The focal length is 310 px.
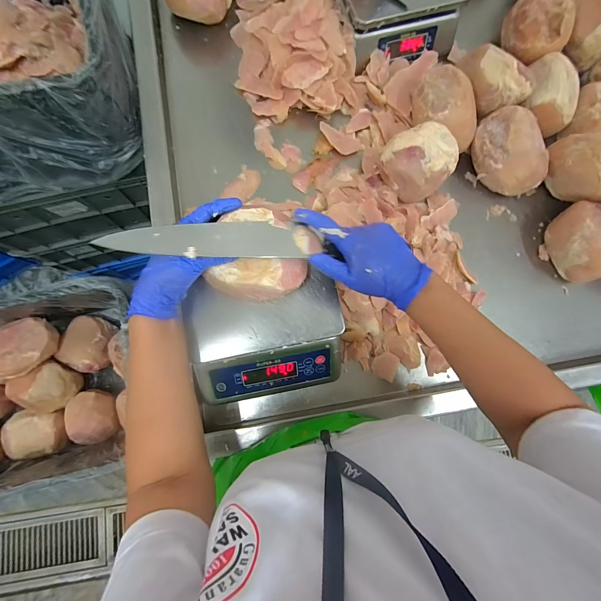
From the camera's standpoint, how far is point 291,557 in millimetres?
205

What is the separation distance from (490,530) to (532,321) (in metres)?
0.510

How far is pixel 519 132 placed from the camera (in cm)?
54.1

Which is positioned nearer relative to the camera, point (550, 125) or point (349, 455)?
point (349, 455)

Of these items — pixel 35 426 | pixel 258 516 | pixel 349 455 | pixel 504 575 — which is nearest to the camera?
pixel 504 575

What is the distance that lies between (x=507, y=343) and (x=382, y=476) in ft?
0.696

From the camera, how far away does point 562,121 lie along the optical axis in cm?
60.1

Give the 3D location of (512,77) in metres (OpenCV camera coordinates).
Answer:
(0.384, -0.403, 0.560)

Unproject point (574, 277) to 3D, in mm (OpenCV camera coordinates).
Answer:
(506, -42, 572)

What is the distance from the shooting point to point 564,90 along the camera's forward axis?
22.56 inches

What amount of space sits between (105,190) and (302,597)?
30.20 inches

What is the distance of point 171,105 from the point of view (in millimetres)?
590

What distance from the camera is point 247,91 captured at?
596mm

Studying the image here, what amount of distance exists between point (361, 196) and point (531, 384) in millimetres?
401

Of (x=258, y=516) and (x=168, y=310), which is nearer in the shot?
(x=258, y=516)

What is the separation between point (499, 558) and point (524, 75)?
743mm

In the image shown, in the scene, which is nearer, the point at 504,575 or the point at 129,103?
the point at 504,575

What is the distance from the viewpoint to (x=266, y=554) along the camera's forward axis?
0.208 m

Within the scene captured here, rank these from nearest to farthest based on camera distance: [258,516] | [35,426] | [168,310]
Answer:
[258,516]
[168,310]
[35,426]

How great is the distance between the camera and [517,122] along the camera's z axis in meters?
0.541

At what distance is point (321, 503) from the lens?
23.6 cm

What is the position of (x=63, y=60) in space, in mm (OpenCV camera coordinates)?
(-427, -433, 558)

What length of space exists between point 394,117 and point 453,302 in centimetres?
45.9
